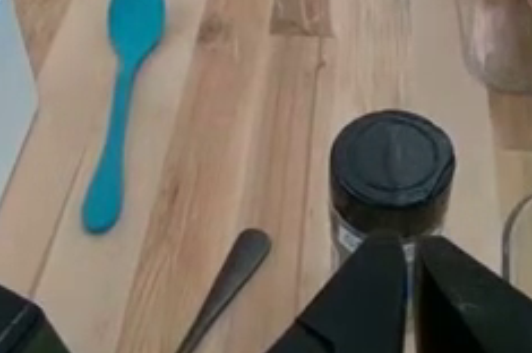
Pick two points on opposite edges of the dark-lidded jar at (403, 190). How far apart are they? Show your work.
True size ≈ 4.0 cm
Edge pixels: (331, 190), (449, 190)
Size in pixels = 449 - 331 = 118 px
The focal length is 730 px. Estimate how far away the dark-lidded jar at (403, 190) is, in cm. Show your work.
Depth = focal length · true size / size in pixels = 730 · 4.0 / 118 = 24.7 cm
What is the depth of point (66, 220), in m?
0.366
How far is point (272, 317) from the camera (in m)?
0.333
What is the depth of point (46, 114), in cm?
41.1
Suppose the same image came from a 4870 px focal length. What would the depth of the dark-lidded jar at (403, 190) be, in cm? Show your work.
Depth = focal length · true size / size in pixels = 4870 · 4.0 / 118 = 165.1 cm
